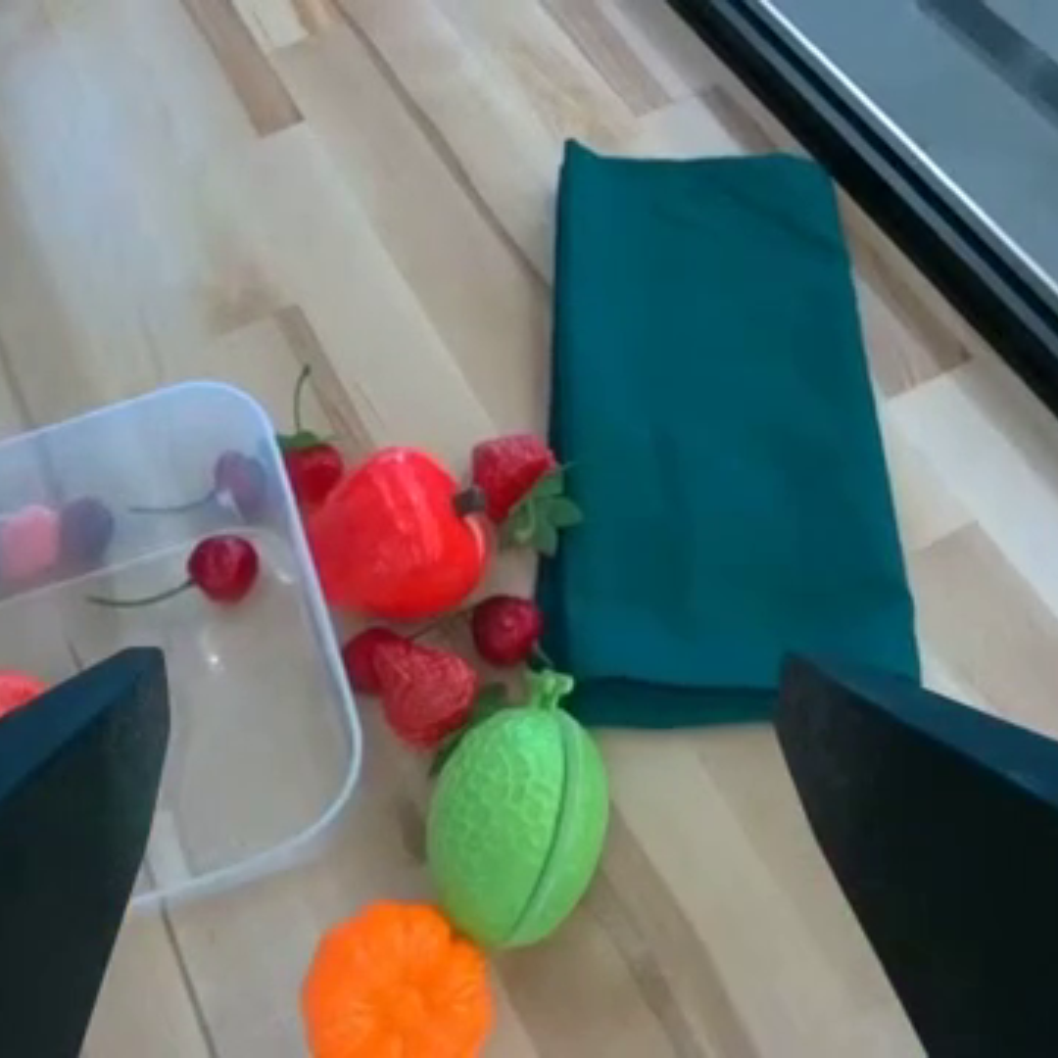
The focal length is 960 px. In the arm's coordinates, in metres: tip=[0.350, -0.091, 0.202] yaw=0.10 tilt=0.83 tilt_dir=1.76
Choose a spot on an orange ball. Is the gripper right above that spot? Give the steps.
Orange ball: at (401, 985)
Spot straight below the gripper: (514, 877)
Gap right in the picture ~ -0.032 m
Gap up in the picture ~ -0.026 m
Picture right, in the arm's axes = (cos(yaw), sin(yaw)) = (cos(0.10), sin(0.10)) = (0.995, 0.100)
Picture up, in the arm's axes = (-sin(yaw), cos(yaw)) = (-0.100, 0.995)
Move = gap right * picture right + gap up * picture up = -0.032 * (0.995, 0.100) + (-0.026) * (-0.100, 0.995) = (-0.029, -0.029) m
Target = tip + move = (0.350, -0.091) + (-0.029, -0.029) = (0.321, -0.120) m
Distance to move = sqrt((-0.029)**2 + (-0.029)**2) = 0.041 m
Lined up (within 0.02 m)? 0.041 >= 0.02, so no
